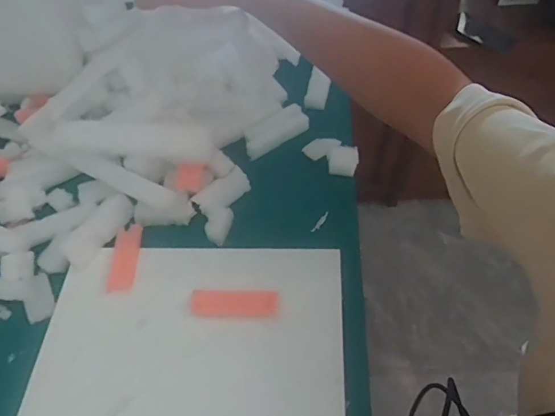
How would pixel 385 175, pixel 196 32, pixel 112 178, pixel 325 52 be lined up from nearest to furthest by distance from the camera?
1. pixel 325 52
2. pixel 196 32
3. pixel 112 178
4. pixel 385 175

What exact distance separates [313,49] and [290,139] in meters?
0.19

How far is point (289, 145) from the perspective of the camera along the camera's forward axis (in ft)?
1.98

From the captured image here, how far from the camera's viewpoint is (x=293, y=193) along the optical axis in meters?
0.57

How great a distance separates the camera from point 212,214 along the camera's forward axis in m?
0.54

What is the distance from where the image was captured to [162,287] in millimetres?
493

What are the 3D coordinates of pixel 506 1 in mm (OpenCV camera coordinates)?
(576, -519, 1102)

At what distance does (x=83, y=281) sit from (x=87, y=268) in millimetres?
15

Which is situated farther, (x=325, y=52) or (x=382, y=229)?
(x=382, y=229)

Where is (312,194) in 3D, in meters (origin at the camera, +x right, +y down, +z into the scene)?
(0.043, -0.016, 0.560)

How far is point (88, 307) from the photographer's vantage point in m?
0.48

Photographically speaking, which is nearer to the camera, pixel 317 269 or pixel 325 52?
pixel 325 52

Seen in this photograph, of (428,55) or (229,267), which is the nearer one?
(428,55)

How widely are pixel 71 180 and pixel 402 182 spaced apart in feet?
3.21

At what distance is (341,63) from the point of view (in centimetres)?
41.6

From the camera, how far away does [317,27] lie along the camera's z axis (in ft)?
1.34

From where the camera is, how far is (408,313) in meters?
1.21

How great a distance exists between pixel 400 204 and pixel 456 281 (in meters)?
0.28

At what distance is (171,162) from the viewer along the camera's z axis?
56.0 cm

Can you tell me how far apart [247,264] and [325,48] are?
9.27 inches

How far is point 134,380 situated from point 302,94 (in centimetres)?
42.3

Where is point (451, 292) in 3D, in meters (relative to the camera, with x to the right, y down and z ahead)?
(0.489, 0.238, 1.243)

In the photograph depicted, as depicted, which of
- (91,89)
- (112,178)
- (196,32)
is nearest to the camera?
(196,32)
